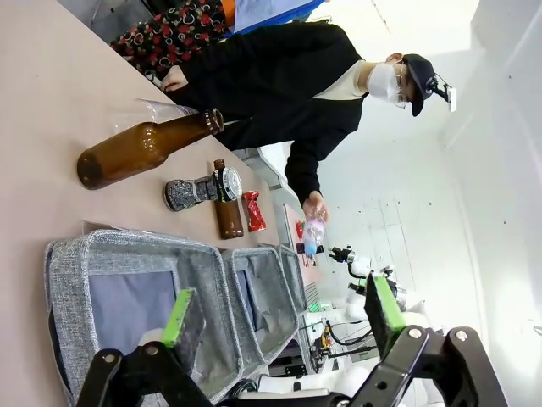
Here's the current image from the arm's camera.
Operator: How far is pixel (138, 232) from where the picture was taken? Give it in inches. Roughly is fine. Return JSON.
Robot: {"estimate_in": 12}
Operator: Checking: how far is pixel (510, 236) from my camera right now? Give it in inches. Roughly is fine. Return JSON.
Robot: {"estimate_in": 87}
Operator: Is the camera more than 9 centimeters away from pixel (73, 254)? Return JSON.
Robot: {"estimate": true}
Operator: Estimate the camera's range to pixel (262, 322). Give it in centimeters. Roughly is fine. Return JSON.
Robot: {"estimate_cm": 76}
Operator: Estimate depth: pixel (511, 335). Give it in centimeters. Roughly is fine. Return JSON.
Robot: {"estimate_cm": 223}
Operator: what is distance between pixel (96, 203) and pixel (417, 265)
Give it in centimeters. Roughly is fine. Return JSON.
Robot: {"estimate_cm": 365}
